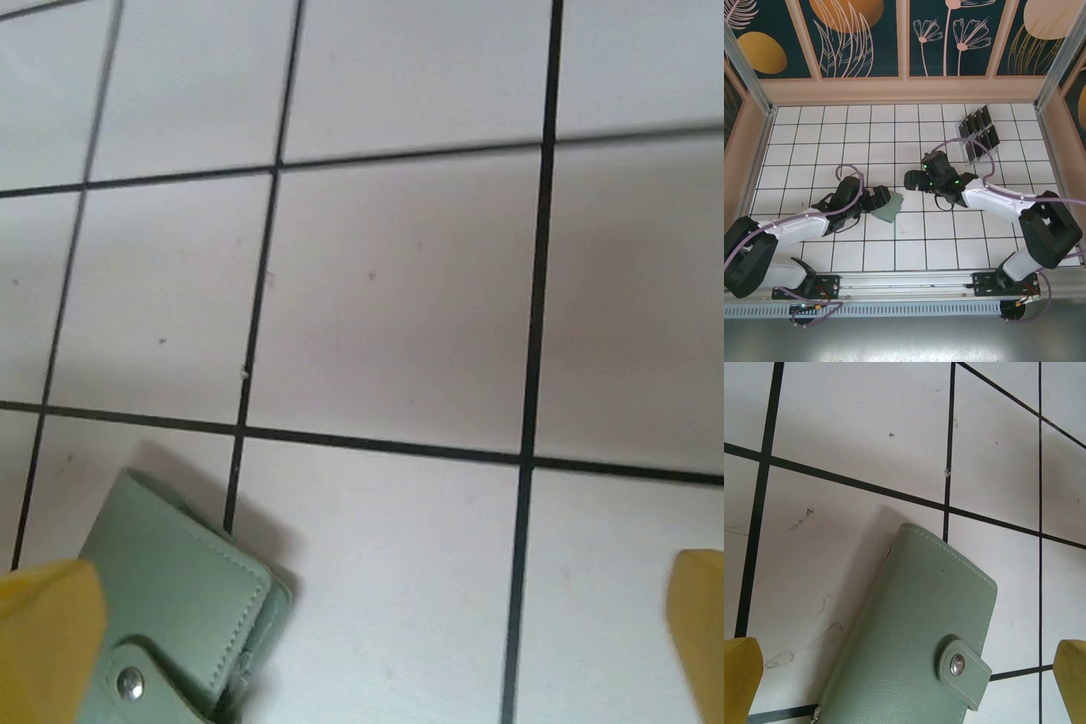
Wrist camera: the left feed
Measured left/right from the fingertips, the holder at (179, 604) sits 6 cm left.
Along where the gripper points, the separation between its tips and the holder at (179, 604) is 7 cm.
The end-effector-frame vertical offset from the gripper line to the holder at (179, 604) comes out to 8 cm down.
